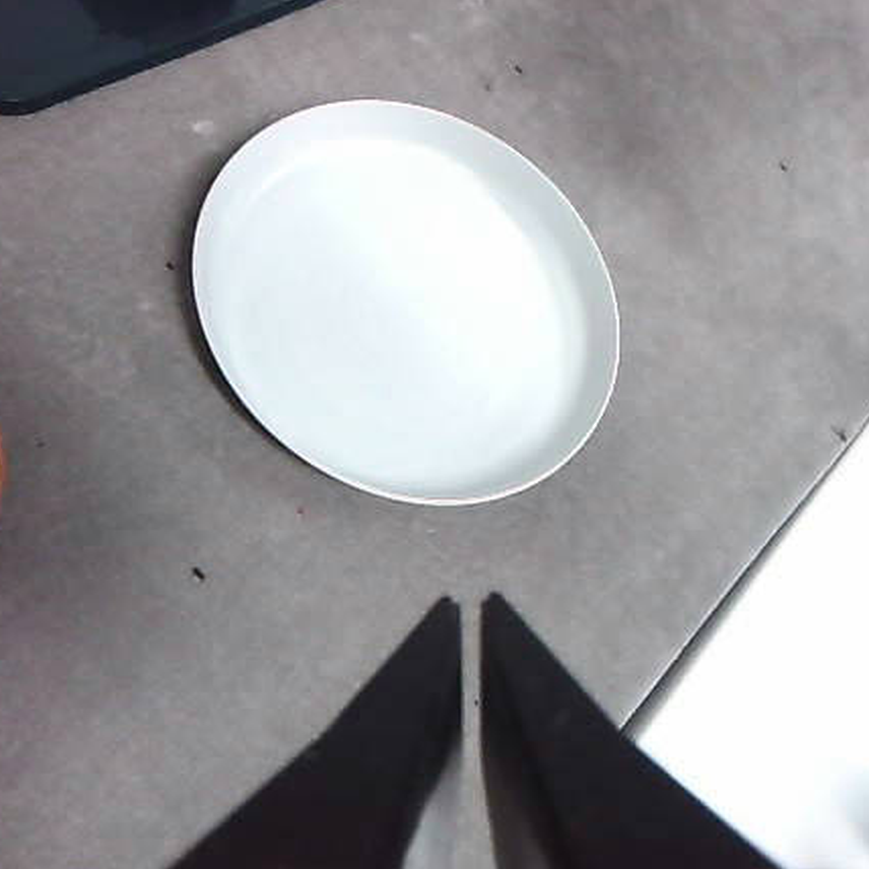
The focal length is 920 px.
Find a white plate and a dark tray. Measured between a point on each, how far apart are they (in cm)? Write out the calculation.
White plate: pixel (405, 297), depth ≈ 39.9 cm
Dark tray: pixel (31, 9), depth ≈ 37.8 cm
Offset in the image plane ≈ 18.9 cm
Depth offset = 39.9 − 37.8 = 2.1 cm
Distance = √(offset in the image plane² + depth offset²) = √(18.9² + 2.1²) = 19.0 cm
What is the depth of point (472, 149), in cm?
43.2
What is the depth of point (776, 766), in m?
0.389
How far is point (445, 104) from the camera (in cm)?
45.4
